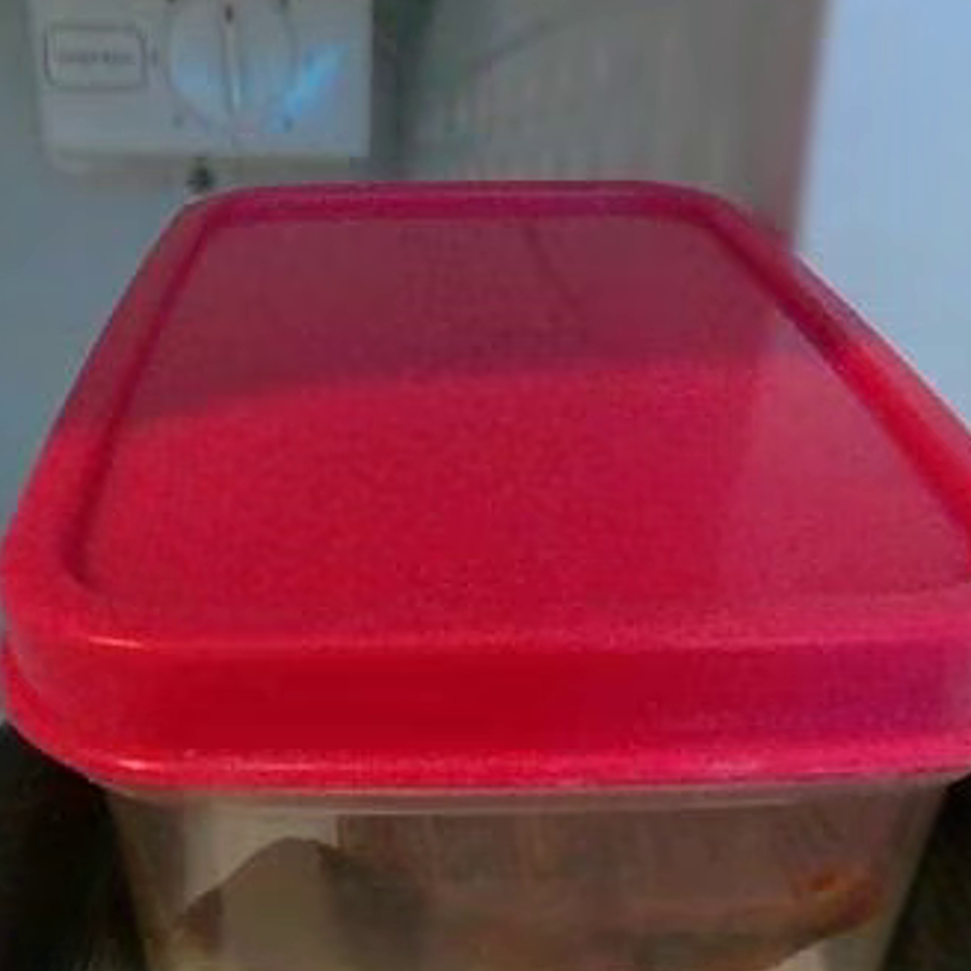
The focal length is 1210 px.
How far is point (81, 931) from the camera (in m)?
0.067
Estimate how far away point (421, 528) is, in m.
0.067
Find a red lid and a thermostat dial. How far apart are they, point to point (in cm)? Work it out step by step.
Red lid: pixel (516, 472), depth ~ 7.3 cm
Thermostat dial: pixel (229, 63), depth ~ 32.9 cm
Offset across the image ~ 14.2 cm
Depth offset = 32.9 - 7.3 = 25.6 cm
Straight-line distance = sqrt(offset across the image**2 + depth offset**2) = sqrt(14.2**2 + 25.6**2) = 29.3 cm
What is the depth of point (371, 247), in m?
0.112
